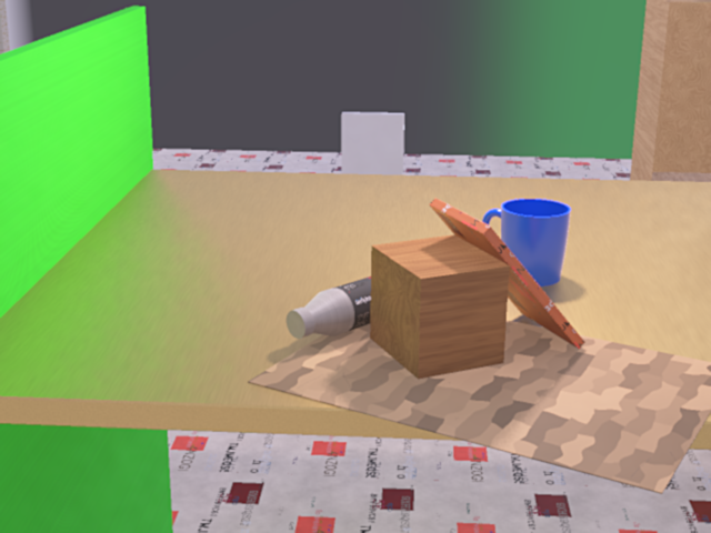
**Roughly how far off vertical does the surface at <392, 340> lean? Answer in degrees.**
0

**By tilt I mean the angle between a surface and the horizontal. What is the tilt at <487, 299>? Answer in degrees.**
90

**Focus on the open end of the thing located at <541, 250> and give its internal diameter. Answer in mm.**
79

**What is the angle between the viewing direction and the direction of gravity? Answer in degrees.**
71

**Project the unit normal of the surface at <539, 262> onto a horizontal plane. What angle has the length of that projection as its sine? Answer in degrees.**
85

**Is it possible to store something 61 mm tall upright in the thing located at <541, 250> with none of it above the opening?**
Yes

